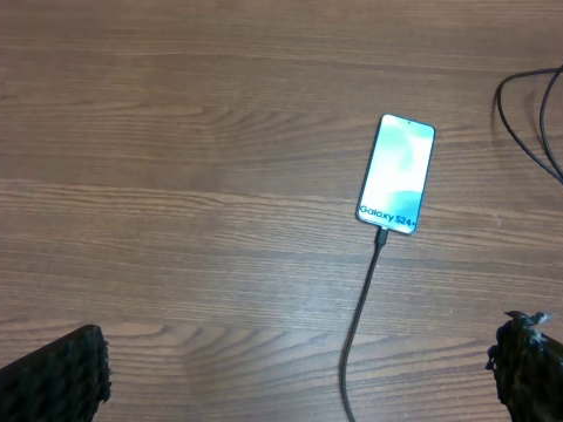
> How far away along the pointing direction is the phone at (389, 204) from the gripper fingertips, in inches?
14.2 inches forward.
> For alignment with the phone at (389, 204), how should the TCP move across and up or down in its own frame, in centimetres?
Move 12.4 centimetres to the right and 13.0 centimetres down.
